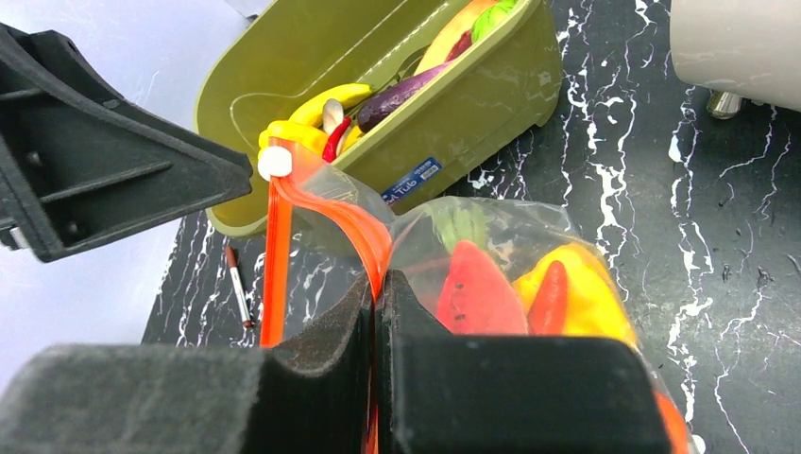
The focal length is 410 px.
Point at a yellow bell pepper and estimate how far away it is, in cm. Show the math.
Pixel: (284, 128)
Opposite edges: (261, 133), (326, 140)
Apparent size = sqrt((326 - 261)^2 + (140 - 133)^2) = 65 px
Real size: about 8.2 cm
Distance from the camera = focal length * real size / apparent size = 410 * 8.2 / 65 = 51.7 cm
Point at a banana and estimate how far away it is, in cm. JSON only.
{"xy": [349, 94], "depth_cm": 53.5}
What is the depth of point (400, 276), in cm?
13.6
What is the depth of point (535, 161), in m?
0.424
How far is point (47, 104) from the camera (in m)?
0.161
